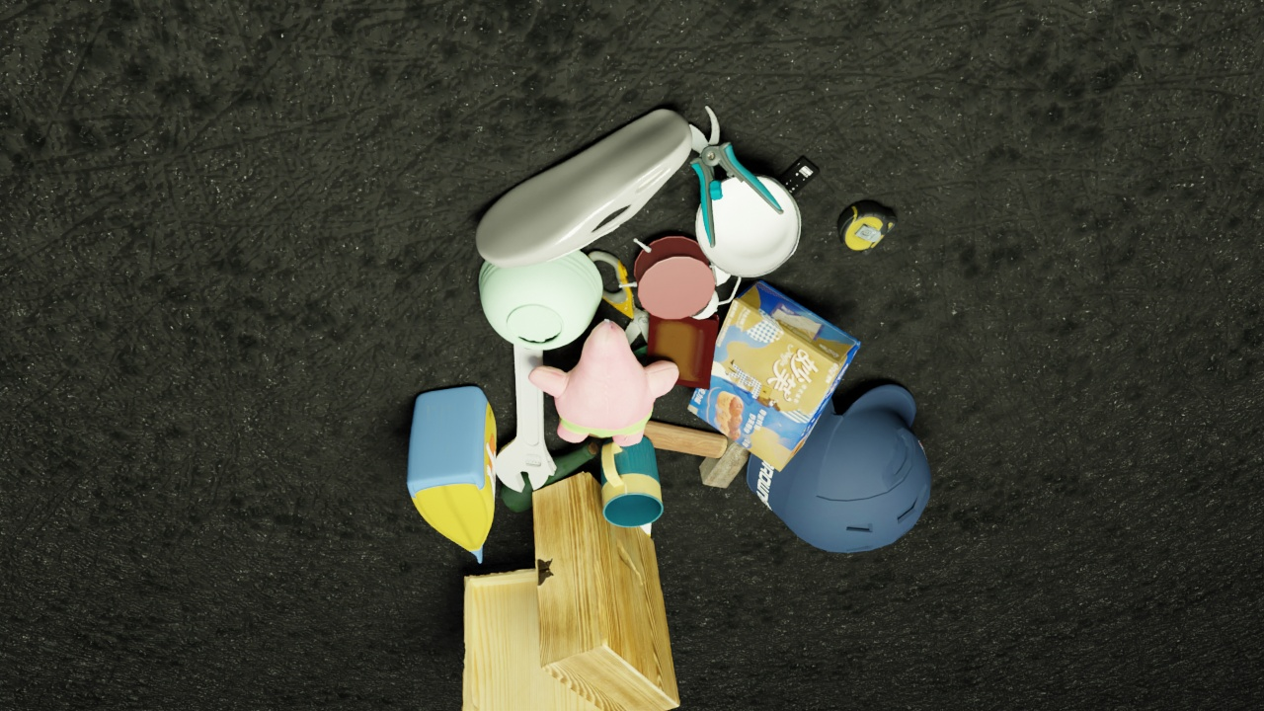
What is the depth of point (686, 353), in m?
1.151
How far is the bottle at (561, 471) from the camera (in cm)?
132.9
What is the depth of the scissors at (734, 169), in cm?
97.7
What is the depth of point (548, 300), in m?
1.044
